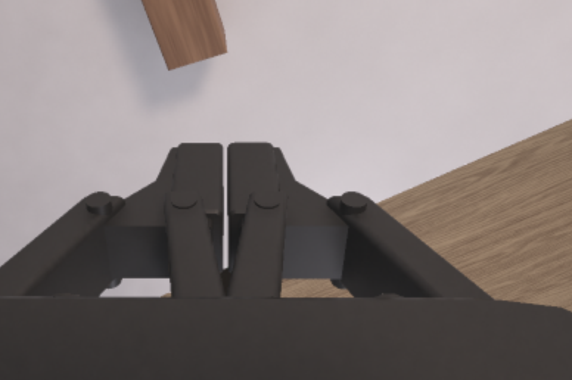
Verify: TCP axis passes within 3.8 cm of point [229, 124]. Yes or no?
No.
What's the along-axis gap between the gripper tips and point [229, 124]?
Approximately 13.4 cm.
